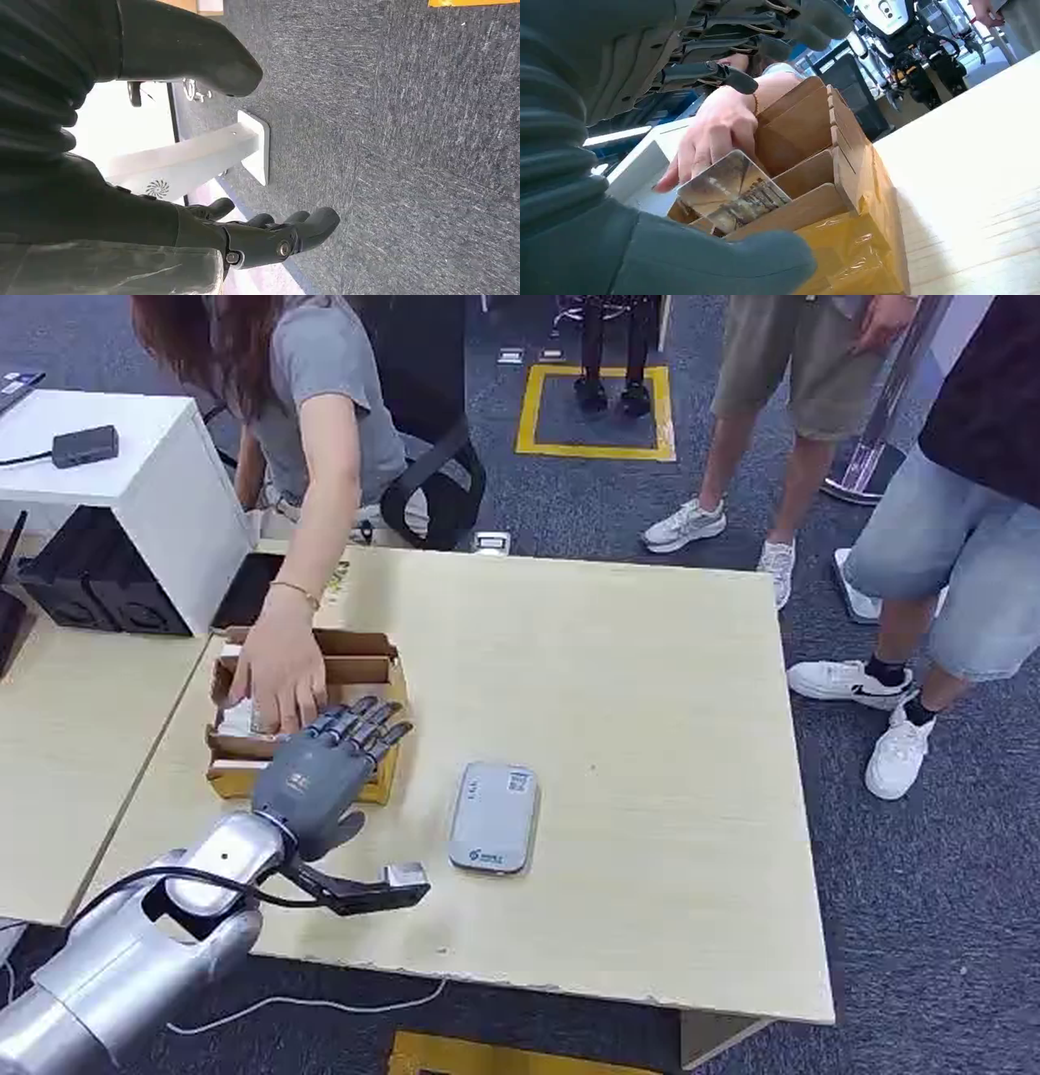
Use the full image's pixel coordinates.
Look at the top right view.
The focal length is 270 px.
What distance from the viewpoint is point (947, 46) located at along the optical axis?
1195 millimetres

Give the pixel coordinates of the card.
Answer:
[731,192]

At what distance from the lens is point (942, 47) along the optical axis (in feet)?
3.930

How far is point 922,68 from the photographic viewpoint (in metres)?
1.258

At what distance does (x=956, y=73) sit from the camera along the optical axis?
1175 mm

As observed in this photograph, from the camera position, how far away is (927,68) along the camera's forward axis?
1250mm

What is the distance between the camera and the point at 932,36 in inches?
48.14

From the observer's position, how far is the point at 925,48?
48.71 inches
